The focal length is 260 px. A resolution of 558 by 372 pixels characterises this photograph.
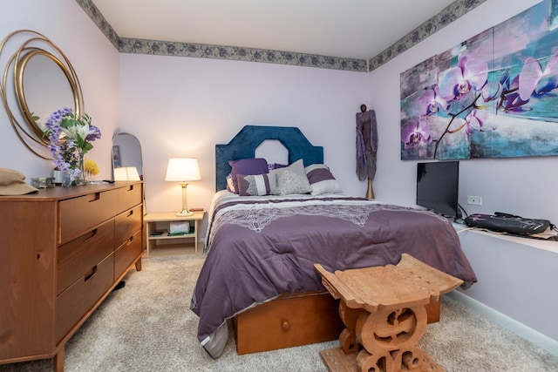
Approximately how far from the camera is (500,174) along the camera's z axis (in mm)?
2160

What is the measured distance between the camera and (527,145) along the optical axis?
6.42 feet

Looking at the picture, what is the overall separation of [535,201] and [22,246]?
3079 mm

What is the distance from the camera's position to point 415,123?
10.1 feet

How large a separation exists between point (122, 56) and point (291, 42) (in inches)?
81.6

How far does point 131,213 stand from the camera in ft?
7.47

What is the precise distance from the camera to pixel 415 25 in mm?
2957

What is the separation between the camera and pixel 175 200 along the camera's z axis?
3408 mm

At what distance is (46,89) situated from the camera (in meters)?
1.85

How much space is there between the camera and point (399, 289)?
4.16 ft

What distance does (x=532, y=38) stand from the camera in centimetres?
192

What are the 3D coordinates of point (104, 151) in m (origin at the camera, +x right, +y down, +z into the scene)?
(-1.85, -0.37, 2.80)

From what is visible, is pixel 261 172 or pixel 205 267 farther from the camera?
pixel 261 172

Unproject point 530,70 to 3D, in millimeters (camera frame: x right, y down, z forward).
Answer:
(1837, -847, 1931)

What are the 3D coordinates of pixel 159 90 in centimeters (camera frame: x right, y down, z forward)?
(-150, -120, 330)

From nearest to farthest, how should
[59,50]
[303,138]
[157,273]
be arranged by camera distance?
[59,50]
[157,273]
[303,138]

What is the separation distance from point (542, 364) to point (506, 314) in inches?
14.4

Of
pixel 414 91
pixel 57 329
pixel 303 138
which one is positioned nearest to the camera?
pixel 57 329

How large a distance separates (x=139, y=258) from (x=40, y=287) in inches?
56.6

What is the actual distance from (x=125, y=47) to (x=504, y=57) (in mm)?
3869

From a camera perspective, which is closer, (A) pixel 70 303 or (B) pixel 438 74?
(A) pixel 70 303

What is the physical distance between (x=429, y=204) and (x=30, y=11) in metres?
3.44

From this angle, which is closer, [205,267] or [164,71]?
[205,267]
